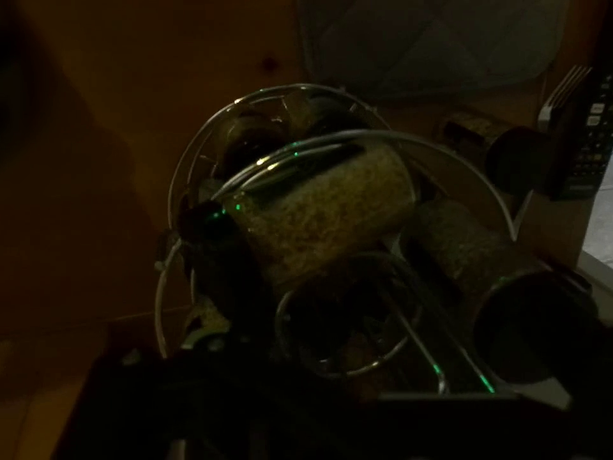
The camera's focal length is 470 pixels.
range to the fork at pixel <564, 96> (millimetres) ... 389
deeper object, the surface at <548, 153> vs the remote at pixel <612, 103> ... remote at pixel <612, 103>
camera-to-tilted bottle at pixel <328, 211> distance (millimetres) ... 187
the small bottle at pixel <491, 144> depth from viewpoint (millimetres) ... 315
